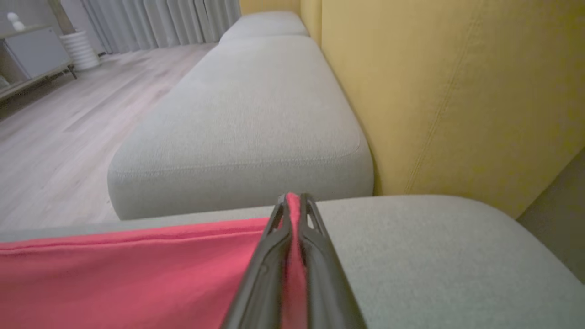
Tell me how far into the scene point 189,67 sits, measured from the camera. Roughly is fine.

2.13 metres

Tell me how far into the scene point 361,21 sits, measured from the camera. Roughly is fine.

0.53 metres

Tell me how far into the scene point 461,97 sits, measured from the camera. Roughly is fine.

0.28 metres

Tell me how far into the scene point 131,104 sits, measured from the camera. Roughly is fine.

1.54 metres

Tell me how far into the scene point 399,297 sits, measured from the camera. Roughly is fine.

0.19 metres

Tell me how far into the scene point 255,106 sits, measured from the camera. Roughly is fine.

0.52 metres

